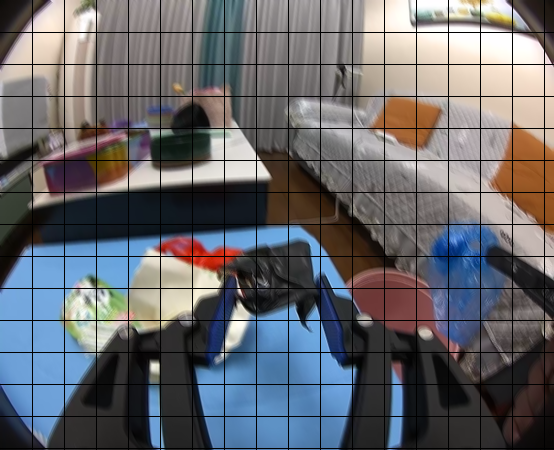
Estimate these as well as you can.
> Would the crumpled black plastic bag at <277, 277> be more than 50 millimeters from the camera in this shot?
yes
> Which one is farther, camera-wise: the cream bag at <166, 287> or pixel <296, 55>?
Between the cream bag at <166, 287> and pixel <296, 55>, the object deeper in the scene is pixel <296, 55>.
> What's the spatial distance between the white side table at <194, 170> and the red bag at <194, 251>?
The white side table at <194, 170> and the red bag at <194, 251> are 188 millimeters apart.
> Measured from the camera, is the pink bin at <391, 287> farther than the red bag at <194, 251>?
yes
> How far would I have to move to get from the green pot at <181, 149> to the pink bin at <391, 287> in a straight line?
Measured in 3D, the distance from the green pot at <181, 149> to the pink bin at <391, 287> is 502 millimeters.
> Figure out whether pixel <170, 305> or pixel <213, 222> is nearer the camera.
Between pixel <170, 305> and pixel <213, 222>, the nearer to the camera turns out to be pixel <170, 305>.
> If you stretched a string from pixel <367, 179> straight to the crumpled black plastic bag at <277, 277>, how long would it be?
The vector from pixel <367, 179> to the crumpled black plastic bag at <277, 277> has a length of 853 millimeters.
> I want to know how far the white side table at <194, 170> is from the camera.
The distance between the lens and the white side table at <194, 170> is 376 millimeters.
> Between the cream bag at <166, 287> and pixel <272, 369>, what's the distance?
The Euclidean distance from the cream bag at <166, 287> to pixel <272, 369> measures 138 millimeters.
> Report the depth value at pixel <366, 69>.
The z-distance from the camera to pixel <366, 69> is 1699 millimeters.
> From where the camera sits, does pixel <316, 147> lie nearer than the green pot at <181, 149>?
no
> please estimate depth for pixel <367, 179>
Seen from the camera, pixel <367, 179> lies at a depth of 839 millimeters.
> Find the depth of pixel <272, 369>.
Looking through the camera, pixel <272, 369> is about 188 millimeters away.
